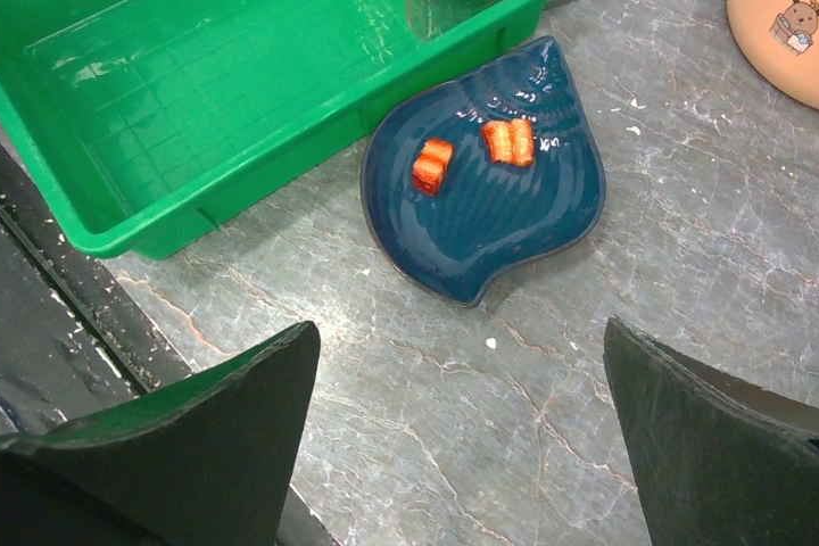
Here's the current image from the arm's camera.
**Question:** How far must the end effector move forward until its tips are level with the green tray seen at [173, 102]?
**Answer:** roughly 25 cm

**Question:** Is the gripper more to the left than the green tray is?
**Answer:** no

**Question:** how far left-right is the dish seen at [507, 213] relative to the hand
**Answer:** 3 cm to the right

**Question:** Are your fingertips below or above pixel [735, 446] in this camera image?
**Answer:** above

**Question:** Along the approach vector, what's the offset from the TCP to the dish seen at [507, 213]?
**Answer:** roughly 17 cm

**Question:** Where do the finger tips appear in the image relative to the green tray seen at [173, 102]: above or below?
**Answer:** below

